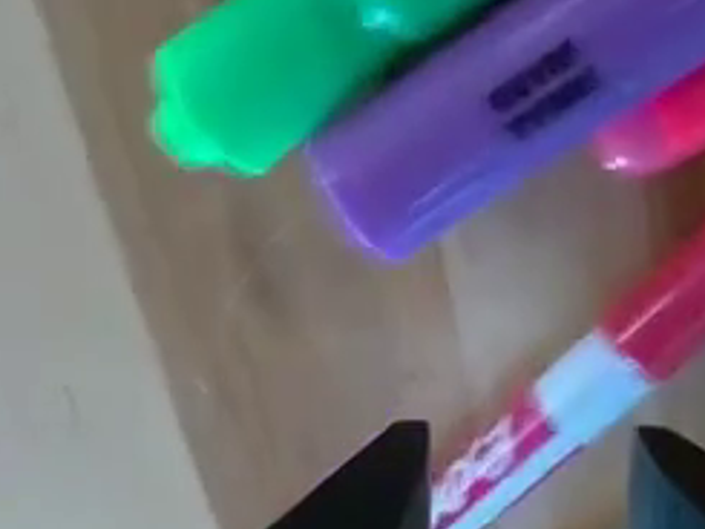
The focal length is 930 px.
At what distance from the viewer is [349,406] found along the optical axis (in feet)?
0.431

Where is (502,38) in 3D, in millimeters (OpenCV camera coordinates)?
(16, -23, 97)

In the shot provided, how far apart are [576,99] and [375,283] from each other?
40 mm

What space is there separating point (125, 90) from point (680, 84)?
68mm

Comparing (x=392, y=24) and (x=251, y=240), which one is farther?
(x=251, y=240)

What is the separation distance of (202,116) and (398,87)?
2.2 cm

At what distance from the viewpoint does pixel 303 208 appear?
123mm

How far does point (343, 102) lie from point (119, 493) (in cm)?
7.4

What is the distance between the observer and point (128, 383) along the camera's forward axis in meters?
0.137

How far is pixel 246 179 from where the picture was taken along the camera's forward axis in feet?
0.404

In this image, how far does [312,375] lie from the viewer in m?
0.131

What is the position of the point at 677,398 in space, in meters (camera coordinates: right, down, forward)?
(0.044, 0.018, 0.122)

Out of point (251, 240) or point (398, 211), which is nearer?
point (398, 211)

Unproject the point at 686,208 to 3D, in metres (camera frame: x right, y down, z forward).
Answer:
(0.042, -0.007, 0.113)

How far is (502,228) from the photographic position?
119 millimetres

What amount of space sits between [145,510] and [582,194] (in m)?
0.081

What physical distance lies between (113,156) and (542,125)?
5.8cm

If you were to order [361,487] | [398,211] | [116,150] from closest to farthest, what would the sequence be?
[361,487] < [398,211] < [116,150]

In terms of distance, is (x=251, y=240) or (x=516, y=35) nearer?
(x=516, y=35)

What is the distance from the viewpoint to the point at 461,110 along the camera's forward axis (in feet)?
0.328

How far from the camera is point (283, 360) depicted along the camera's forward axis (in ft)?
0.430

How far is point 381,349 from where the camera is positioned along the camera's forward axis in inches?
5.03

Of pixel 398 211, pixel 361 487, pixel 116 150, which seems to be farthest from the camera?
pixel 116 150
